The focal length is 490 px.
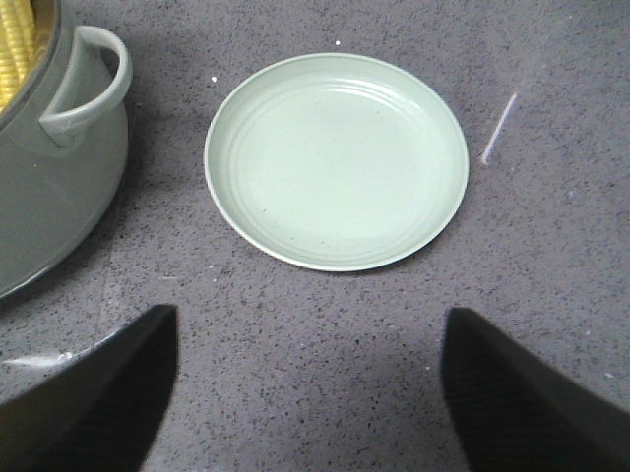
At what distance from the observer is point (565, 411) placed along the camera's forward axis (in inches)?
2.99

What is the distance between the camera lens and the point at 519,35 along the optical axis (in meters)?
0.478

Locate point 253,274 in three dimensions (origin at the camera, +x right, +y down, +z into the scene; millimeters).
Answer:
(-45, 39, 355)

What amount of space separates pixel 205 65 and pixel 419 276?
0.888ft

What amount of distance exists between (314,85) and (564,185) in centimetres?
22.1

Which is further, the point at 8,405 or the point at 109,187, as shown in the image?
the point at 109,187

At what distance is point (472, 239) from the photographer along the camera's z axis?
374 millimetres

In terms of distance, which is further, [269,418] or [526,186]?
[526,186]

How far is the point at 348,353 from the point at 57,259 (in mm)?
203

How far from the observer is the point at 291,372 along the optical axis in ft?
1.065

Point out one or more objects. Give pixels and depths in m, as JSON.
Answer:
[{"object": "pot", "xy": [50, 186], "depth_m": 0.289}, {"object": "green plate", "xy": [335, 161], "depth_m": 0.393}]

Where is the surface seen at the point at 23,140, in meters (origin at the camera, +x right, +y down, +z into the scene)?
(-0.153, -0.042, 0.258)

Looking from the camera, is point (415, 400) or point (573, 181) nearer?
point (415, 400)

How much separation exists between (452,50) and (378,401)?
0.328 metres

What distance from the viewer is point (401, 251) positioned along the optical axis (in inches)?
13.56

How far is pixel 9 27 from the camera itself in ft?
0.901

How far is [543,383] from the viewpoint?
0.085 meters

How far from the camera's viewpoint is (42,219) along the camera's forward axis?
29.5 cm
